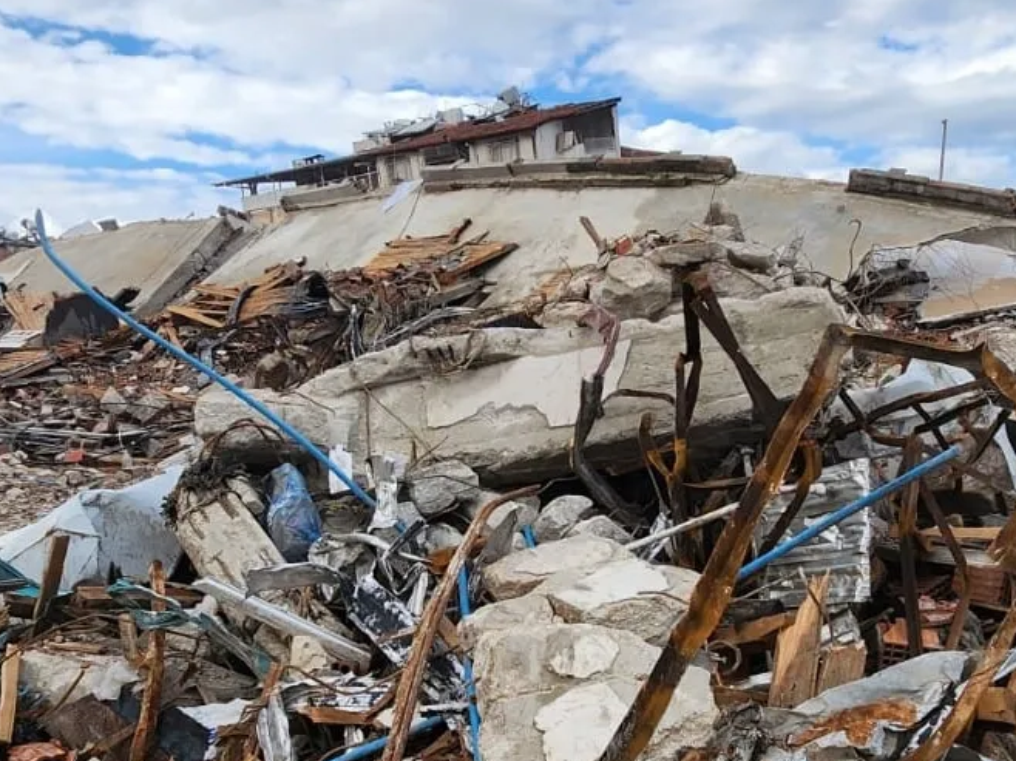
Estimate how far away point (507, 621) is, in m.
3.152
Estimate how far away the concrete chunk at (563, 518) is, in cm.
432.2
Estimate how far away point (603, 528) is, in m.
4.137
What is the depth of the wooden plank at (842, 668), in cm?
280.5
